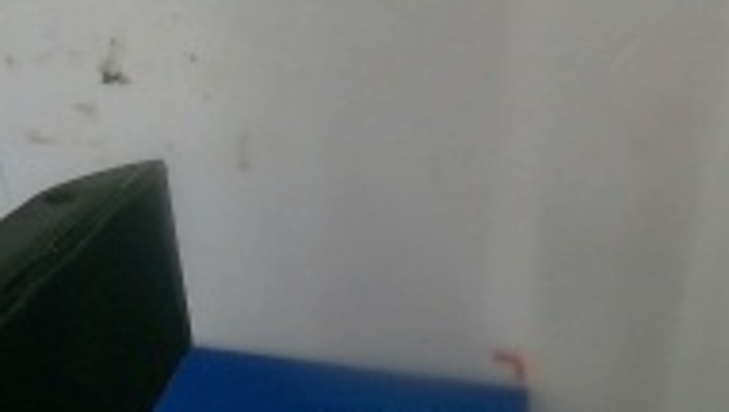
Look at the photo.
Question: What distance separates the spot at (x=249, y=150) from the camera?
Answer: About 9.2 inches

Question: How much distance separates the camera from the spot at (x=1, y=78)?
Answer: About 9.8 inches

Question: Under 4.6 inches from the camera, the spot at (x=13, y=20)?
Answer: No

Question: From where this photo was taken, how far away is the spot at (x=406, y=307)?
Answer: About 9.5 inches

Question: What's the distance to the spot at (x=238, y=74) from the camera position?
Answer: About 8.9 inches

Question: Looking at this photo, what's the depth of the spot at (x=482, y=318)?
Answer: About 9.2 inches

